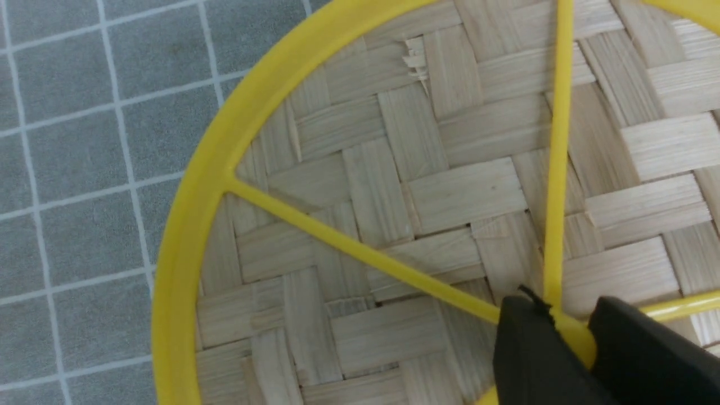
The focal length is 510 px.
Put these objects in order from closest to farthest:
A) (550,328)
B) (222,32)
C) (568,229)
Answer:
(550,328), (568,229), (222,32)

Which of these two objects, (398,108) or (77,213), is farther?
(77,213)

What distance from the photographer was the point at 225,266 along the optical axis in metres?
0.145

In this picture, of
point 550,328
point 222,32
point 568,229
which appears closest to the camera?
point 550,328

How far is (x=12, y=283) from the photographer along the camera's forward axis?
0.790 feet

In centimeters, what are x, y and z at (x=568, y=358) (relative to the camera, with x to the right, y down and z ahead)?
(3.7, 2.7, 9.2)

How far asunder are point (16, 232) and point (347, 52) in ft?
0.636

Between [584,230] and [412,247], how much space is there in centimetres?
4.5

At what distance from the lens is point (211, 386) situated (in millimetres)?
140

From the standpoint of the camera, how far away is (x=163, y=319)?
0.144 m

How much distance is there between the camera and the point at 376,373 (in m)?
0.137

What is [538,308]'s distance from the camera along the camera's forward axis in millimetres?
109

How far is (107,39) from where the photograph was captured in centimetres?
24.4

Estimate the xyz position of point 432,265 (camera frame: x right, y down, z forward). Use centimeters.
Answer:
(1.9, 1.5, 13.8)

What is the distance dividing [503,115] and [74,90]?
0.207 meters

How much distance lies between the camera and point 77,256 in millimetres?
239

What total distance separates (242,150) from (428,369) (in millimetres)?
80

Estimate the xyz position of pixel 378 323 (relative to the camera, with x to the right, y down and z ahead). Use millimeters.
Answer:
(4, 31, 139)

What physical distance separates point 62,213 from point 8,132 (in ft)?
0.160

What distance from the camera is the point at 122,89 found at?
24.2 centimetres

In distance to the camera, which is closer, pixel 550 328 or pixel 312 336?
pixel 550 328

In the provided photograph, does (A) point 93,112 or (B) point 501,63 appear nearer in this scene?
(B) point 501,63
